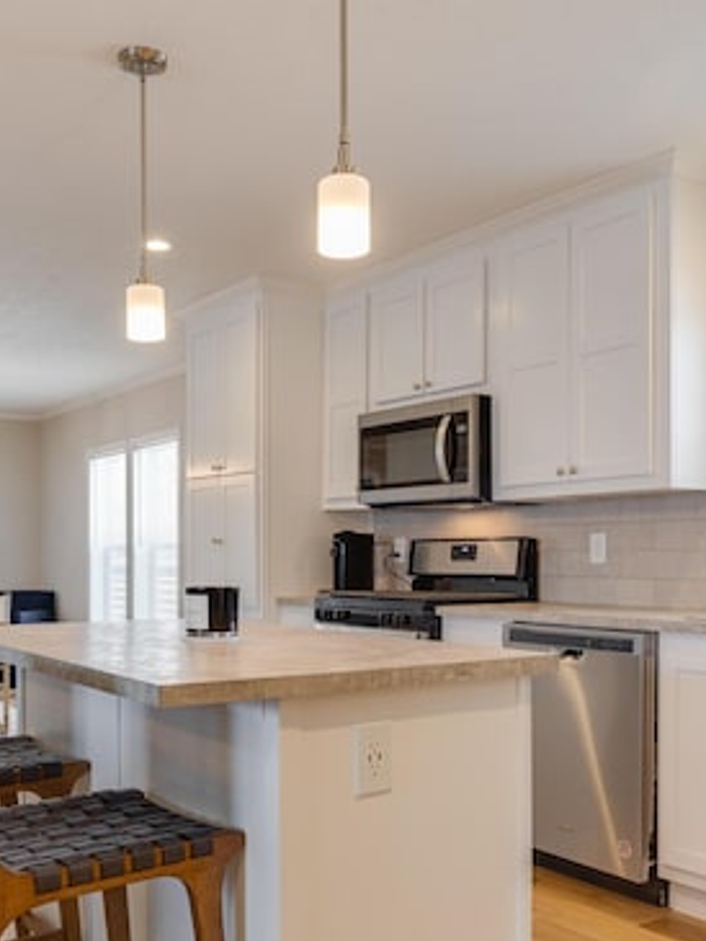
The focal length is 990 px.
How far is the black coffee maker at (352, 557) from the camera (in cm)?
464.1
